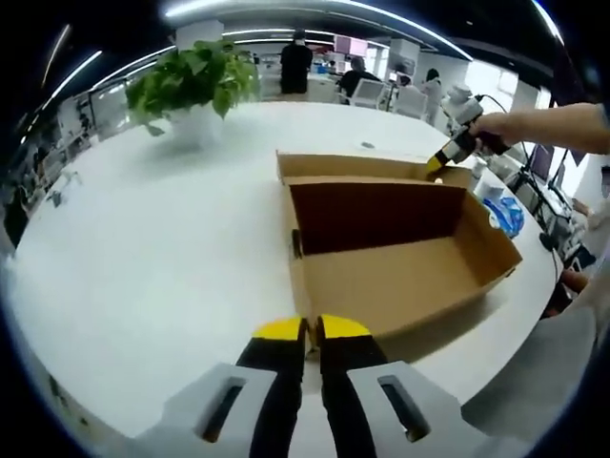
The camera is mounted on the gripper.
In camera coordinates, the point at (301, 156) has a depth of 34 cm.
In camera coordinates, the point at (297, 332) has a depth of 9 cm.
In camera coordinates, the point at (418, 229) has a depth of 28 cm.
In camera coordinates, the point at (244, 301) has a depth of 20 cm.
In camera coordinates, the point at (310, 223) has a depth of 22 cm.
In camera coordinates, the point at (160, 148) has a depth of 47 cm.
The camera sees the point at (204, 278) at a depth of 21 cm.
